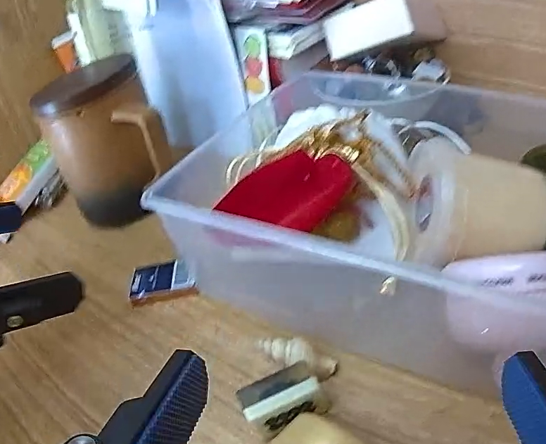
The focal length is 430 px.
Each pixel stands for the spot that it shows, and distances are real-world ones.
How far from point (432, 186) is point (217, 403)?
0.484ft

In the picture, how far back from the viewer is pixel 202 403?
0.109m

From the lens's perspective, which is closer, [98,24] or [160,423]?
[160,423]

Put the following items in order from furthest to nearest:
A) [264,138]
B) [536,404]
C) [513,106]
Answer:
[264,138], [513,106], [536,404]

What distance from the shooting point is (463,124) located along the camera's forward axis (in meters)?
0.250

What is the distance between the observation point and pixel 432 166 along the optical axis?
0.193 m

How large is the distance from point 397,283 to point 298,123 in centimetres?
15.7

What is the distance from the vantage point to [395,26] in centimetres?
27.8

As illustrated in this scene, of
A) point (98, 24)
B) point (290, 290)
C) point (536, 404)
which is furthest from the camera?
point (98, 24)

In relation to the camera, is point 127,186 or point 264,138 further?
point 127,186

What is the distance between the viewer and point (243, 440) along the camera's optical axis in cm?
18.1

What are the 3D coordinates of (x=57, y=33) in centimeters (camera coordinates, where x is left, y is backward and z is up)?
(24.3, -40.3, 20.4)

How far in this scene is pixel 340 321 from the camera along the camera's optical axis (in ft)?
0.616

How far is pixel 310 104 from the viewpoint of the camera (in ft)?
1.028

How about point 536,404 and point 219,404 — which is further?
point 219,404

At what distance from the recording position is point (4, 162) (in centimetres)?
39.7

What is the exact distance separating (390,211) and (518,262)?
0.087 meters

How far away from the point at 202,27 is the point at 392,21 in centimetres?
14.3

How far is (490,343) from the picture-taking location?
14.0cm

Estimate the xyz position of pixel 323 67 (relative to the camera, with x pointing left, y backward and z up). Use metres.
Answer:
(-0.038, -0.340, 0.127)

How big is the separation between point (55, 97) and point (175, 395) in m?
0.256

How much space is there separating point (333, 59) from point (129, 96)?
6.17 inches

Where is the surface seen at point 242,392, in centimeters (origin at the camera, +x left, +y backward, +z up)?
(1.5, -17.5, -7.2)
